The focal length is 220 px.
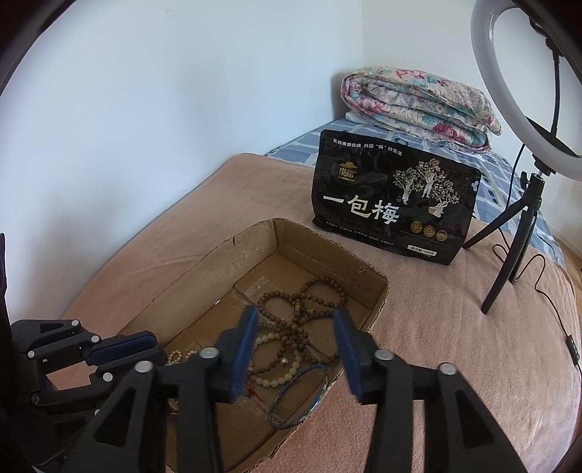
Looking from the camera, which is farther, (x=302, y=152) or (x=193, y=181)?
(x=302, y=152)

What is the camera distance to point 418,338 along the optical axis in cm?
21.6

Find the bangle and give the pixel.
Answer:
(298, 397)

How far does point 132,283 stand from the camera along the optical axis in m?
0.281

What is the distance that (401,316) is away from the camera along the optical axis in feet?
0.782

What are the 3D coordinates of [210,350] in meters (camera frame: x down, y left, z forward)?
(0.038, 0.032, 0.077)

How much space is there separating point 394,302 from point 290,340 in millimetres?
136

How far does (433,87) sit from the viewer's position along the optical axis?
0.571 meters

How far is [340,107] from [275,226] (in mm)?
1000

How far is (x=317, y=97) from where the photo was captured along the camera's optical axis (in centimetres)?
73.8

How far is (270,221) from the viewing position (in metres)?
0.272

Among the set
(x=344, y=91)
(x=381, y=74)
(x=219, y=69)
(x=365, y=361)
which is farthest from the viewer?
(x=344, y=91)

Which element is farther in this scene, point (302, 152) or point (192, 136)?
point (302, 152)

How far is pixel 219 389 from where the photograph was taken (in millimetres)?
63

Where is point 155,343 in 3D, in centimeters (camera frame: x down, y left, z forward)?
(6.6, 9.9, 13.0)

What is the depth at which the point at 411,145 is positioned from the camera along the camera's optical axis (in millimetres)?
696

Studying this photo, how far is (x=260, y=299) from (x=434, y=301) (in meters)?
0.223

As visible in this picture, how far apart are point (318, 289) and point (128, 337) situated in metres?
0.208

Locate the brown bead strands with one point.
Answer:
(302,309)
